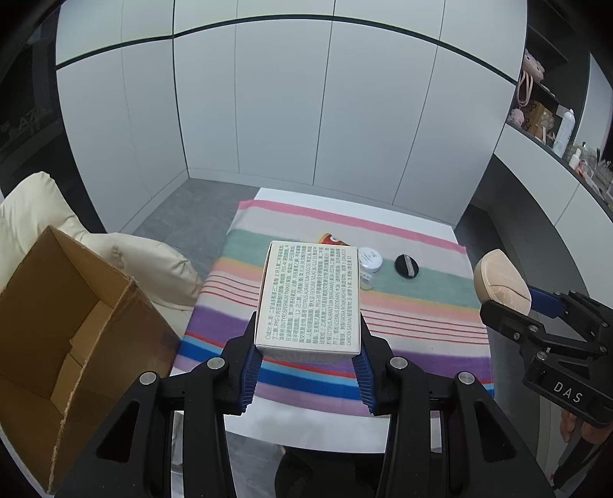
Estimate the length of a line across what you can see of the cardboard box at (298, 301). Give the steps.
True span ≈ 4.2 cm
Edge pixels: (259, 299), (359, 305)
Apparent span = √((359 − 259)² + (305 − 299)²) = 100 px
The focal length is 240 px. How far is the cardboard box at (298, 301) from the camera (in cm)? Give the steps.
Depth = focal length × true span / apparent span = 240 × 4.2 / 100 = 10.1 cm
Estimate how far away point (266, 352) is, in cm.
9.2
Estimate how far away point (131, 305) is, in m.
0.190
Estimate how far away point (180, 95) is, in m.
1.007
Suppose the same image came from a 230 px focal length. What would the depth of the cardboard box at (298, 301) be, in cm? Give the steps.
Depth = focal length × true span / apparent span = 230 × 4.2 / 100 = 9.7 cm
